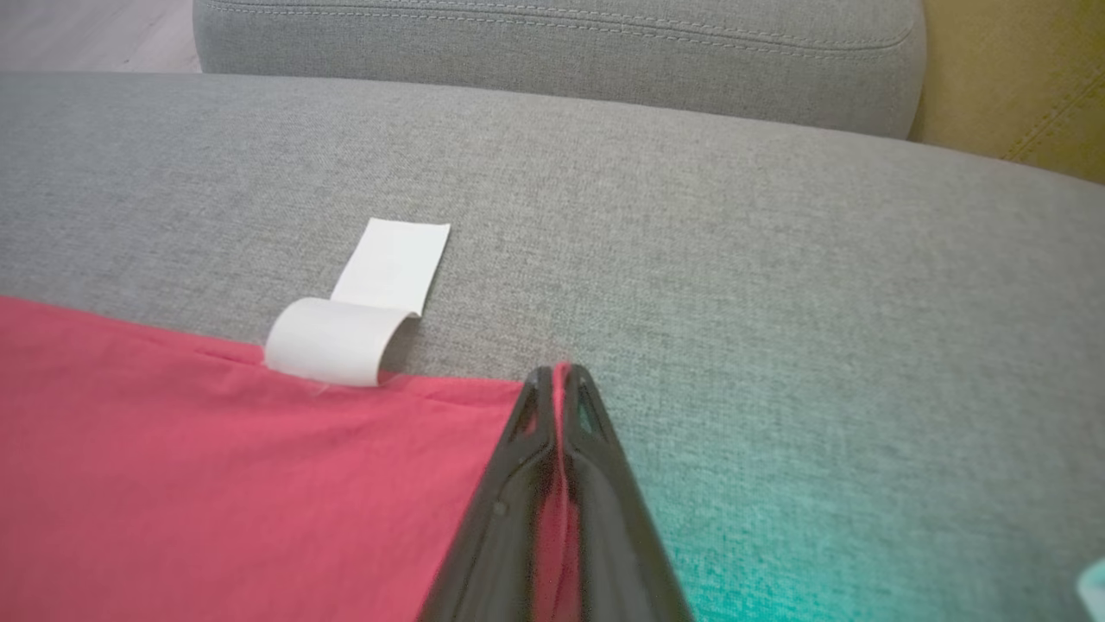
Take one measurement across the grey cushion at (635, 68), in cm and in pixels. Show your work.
Physical span ~ 50.4 cm
Edge pixels: (203, 68), (923, 68)
Apparent span = 923 - 203 = 720 px
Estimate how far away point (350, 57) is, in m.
0.28
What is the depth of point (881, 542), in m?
0.09
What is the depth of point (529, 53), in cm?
26.1
